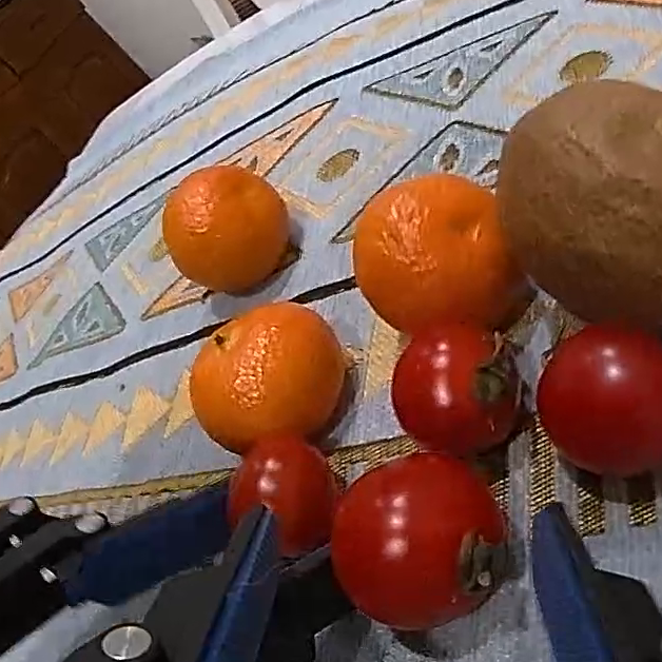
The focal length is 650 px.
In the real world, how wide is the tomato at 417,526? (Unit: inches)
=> 1.2
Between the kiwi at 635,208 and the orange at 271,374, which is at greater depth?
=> orange
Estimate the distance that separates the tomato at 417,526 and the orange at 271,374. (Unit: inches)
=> 2.5
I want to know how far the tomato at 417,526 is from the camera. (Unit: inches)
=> 4.2
